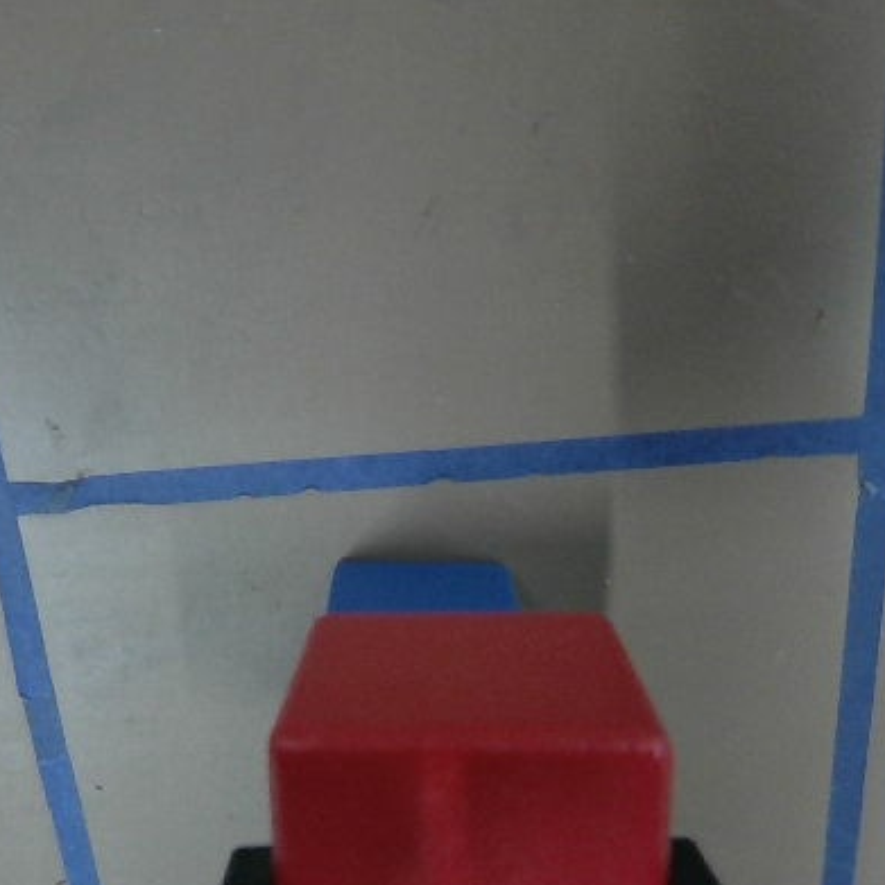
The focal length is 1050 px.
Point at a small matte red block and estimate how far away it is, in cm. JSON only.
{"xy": [471, 763], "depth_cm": 13.1}
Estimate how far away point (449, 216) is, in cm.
25.8
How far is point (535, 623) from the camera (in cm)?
17.2
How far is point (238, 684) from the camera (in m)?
0.31
